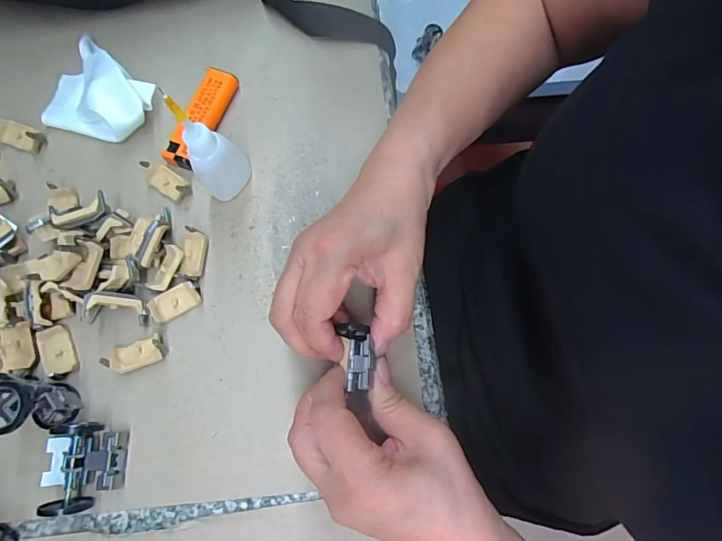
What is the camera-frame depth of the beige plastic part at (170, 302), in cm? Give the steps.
Edge pixels: (150, 315), (198, 289)
Real size parallel to the image plane ≈ 3.7 cm
Apparent size = √((198 - 150)² + (315 - 289)²) = 55 px
Focal length ≈ 430 px
Distance = focal length × real size / apparent size = 430 × 3.7 / 55 = 28.9 cm
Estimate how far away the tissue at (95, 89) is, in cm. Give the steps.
Edge pixels: (91, 38), (46, 126)
Real size parallel to the image plane ≈ 7.3 cm
Apparent size = √((91 - 46)² + (126 - 38)²) = 99 px
Distance = focal length × real size / apparent size = 430 × 7.3 / 99 = 31.7 cm
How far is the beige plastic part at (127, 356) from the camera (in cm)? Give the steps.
Edge pixels: (101, 364), (163, 342)
Real size parallel to the image plane ≈ 4.2 cm
Apparent size = √((163 - 101)² + (364 - 342)²) = 66 px
Distance = focal length × real size / apparent size = 430 × 4.2 / 66 = 27.4 cm
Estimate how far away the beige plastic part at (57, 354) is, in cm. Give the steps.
Edge pixels: (47, 328), (65, 376)
Real size parallel to the image plane ≈ 3.4 cm
Apparent size = √((65 - 47)² + (376 - 328)²) = 51 px
Distance = focal length × real size / apparent size = 430 × 3.4 / 51 = 28.7 cm
